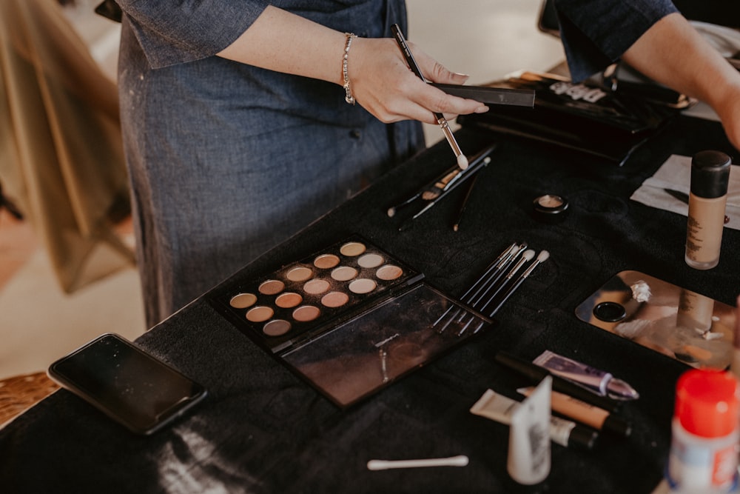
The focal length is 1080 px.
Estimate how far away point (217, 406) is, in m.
0.922
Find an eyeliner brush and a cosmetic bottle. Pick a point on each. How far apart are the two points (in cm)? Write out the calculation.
Eyeliner brush: at (436, 114), depth ≈ 105.7 cm
Cosmetic bottle: at (706, 208), depth ≈ 97.3 cm
Offset in the image plane ≈ 25.6 cm
Depth offset = 105.7 - 97.3 = 8.4 cm
Straight-line distance = sqrt(offset in the image plane^2 + depth offset^2) = sqrt(25.6^2 + 8.4^2) = 26.9 cm
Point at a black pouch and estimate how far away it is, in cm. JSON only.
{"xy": [584, 114], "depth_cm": 122.0}
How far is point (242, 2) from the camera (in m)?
1.075
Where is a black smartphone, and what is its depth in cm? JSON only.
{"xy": [127, 384], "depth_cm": 94.0}
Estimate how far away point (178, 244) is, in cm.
127.5
